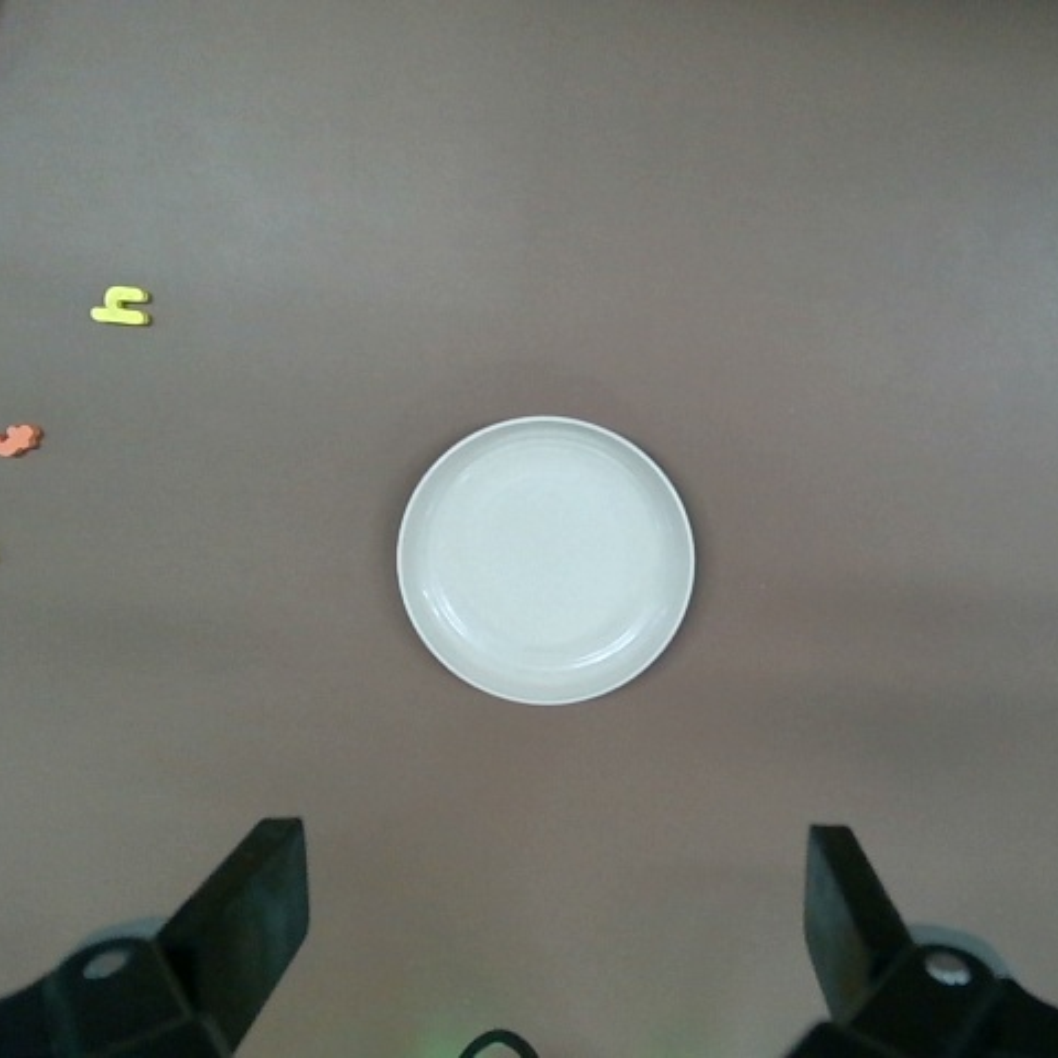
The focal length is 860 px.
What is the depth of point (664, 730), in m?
0.621
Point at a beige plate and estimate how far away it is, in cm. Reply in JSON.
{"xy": [545, 558], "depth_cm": 59.1}
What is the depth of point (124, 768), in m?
0.624
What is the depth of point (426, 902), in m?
0.646
